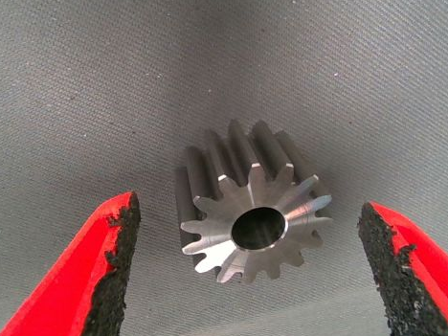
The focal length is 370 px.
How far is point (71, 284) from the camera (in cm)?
6.6
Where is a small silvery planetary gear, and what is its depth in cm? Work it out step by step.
Position in the image: (251, 197)
Opposite edges: (178, 208), (325, 191)
Span in pixels = √((325 - 178)² + (208 - 191)²) = 148 px
True span ≈ 3.9 cm
Depth = focal length · true span / span in pixels = 370 · 3.9 / 148 = 9.8 cm
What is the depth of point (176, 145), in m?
0.111
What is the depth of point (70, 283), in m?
0.066
